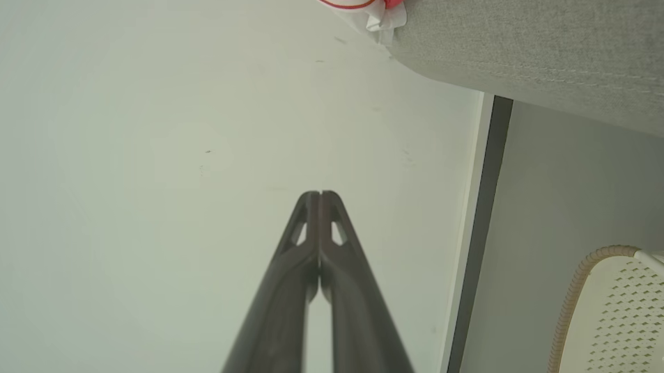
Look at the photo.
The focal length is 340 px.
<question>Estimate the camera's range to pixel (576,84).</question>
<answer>17.5 centimetres</answer>
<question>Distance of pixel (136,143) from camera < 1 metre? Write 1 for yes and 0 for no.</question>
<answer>1</answer>
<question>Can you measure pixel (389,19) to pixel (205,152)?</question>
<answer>44.0 centimetres</answer>
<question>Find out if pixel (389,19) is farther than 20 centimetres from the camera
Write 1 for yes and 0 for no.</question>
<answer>1</answer>
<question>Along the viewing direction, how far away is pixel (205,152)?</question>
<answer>63.1 centimetres</answer>
